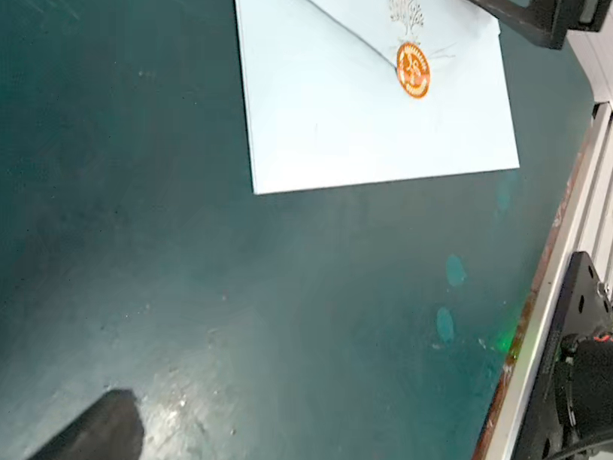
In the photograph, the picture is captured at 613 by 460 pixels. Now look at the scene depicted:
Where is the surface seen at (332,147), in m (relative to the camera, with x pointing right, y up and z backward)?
(0.012, 0.035, -0.222)

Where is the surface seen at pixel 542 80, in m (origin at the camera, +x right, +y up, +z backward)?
(0.195, 0.115, -0.380)

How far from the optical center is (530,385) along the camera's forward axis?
0.31 metres

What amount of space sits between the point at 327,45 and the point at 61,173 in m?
0.12

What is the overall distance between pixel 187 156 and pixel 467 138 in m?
0.18

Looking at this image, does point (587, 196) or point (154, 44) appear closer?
point (154, 44)

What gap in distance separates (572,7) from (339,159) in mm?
149

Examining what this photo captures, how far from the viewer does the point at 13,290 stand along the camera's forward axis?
147 mm

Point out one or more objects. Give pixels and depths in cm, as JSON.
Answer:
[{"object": "orange seal", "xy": [413, 70], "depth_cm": 26.6}]

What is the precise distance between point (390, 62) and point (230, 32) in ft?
0.31

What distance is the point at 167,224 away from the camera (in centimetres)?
17.4

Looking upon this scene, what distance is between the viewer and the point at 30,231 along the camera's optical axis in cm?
15.0

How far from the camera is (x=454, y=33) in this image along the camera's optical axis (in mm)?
297

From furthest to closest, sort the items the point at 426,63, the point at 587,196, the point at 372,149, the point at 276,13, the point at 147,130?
the point at 587,196 → the point at 426,63 → the point at 372,149 → the point at 276,13 → the point at 147,130

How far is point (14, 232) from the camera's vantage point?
0.485 ft

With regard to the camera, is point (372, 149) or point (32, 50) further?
point (372, 149)

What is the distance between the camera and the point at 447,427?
0.851 feet

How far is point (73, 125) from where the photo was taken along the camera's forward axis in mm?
157
